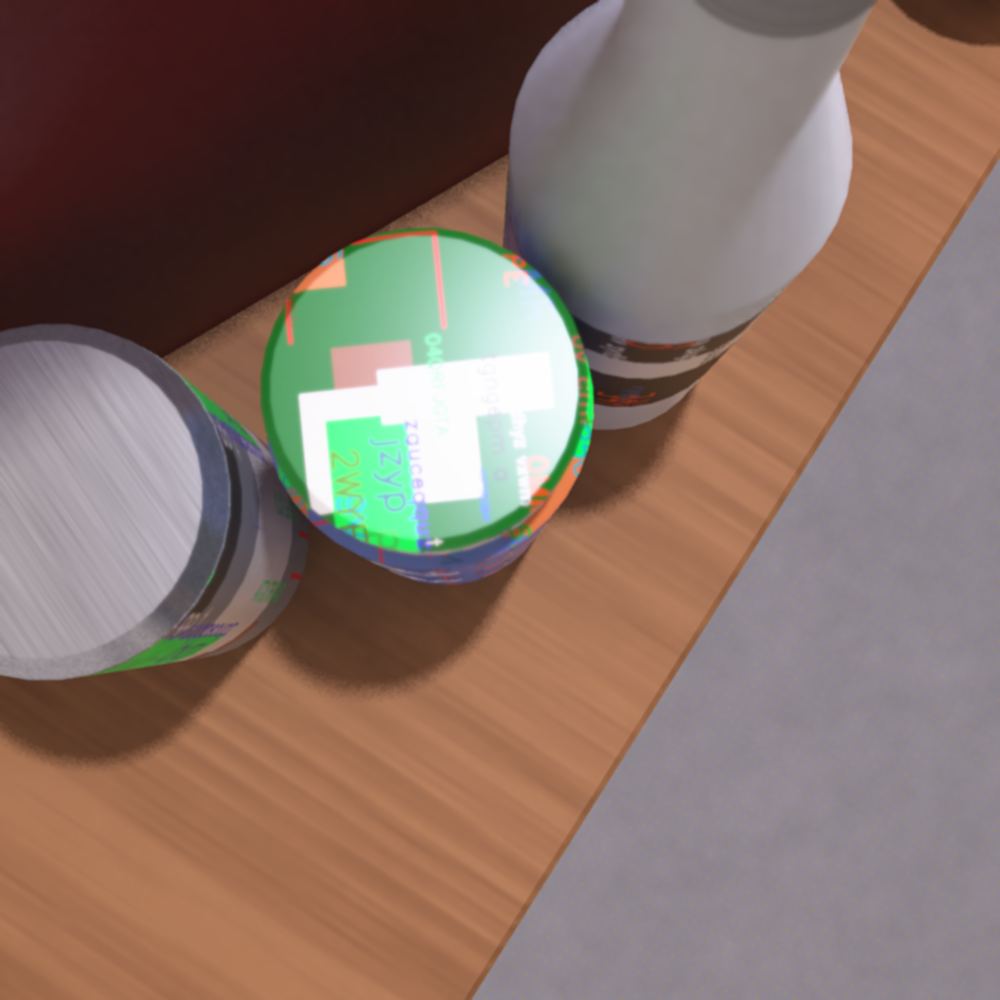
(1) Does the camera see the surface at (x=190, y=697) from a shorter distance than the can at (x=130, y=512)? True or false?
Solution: False.
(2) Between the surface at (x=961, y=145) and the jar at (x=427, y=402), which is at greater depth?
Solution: surface at (x=961, y=145)
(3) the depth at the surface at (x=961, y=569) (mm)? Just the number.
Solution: 1179
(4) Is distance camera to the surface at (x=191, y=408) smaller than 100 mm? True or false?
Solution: False.
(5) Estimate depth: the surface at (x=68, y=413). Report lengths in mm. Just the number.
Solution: 237
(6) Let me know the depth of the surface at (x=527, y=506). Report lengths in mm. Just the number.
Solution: 216
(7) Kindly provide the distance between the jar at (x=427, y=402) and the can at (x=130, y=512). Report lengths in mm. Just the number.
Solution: 61
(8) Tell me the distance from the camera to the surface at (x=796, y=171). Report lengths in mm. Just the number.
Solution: 196
